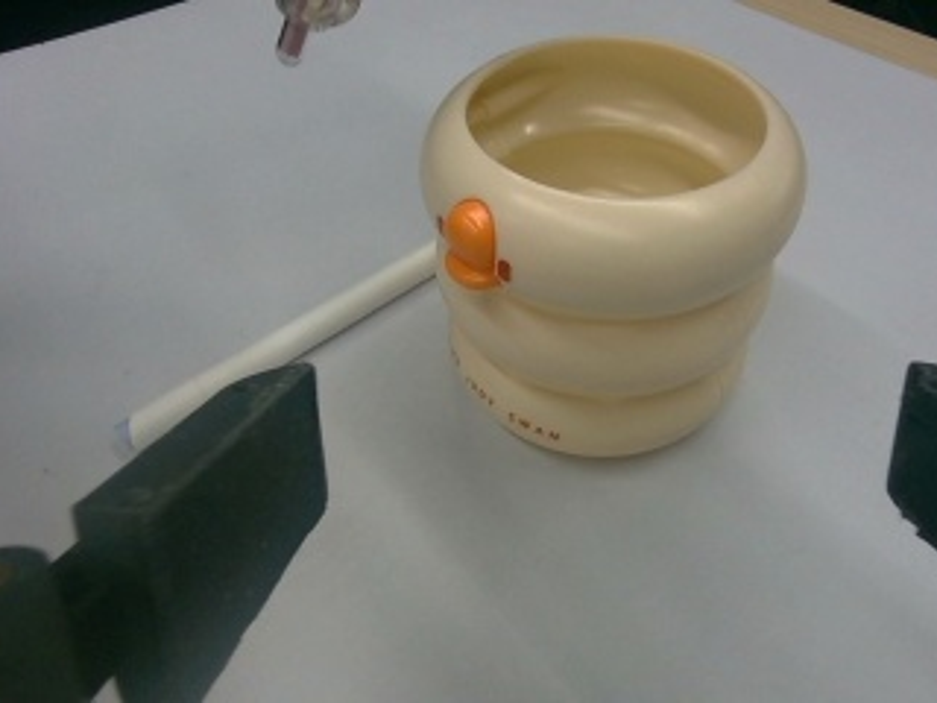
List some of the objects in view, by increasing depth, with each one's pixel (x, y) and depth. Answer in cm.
cream ribbed cup: [613, 218], 13.6 cm
white stick: [373, 294], 24.5 cm

